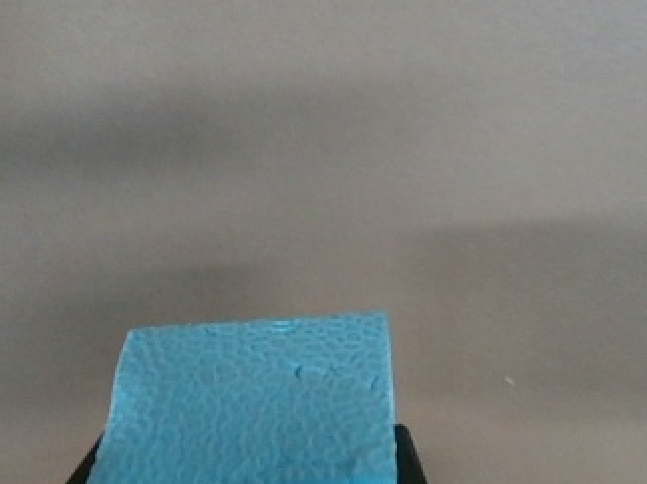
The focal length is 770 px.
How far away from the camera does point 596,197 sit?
0.256 metres

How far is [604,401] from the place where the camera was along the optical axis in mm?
276

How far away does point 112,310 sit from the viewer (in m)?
0.300

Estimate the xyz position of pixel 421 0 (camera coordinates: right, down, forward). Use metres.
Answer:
(0.032, -0.079, 0.247)

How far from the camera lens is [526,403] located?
281 millimetres

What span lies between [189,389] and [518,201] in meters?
0.148

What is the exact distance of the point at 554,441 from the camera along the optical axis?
283 mm

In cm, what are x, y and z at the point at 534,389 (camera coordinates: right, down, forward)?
(7.5, 5.2, 27.9)

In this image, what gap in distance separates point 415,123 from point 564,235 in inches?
2.46

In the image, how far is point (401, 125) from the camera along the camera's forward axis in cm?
26.0

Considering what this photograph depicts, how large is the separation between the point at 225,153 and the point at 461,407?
0.126m

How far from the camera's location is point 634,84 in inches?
9.58

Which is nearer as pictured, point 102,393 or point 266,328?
point 266,328

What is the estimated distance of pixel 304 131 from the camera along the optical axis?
0.266 m

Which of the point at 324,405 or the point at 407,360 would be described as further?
the point at 407,360

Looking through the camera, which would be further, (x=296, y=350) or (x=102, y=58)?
(x=102, y=58)

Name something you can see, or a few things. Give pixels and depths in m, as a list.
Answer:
- blue block (245,461): 0.135 m

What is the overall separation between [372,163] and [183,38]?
7.9 cm
